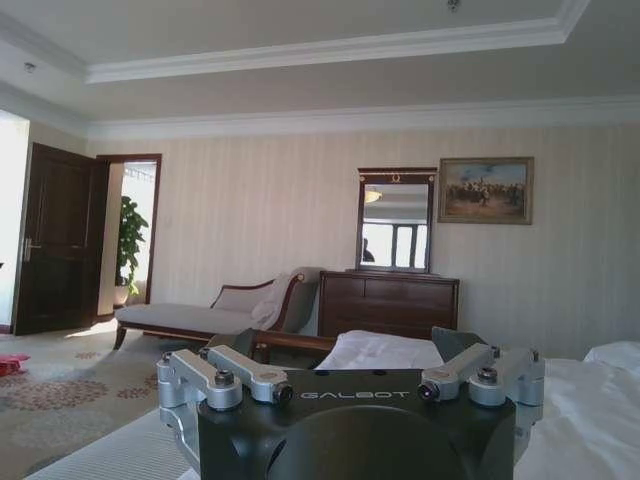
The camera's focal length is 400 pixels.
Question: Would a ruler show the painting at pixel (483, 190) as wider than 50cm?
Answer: yes

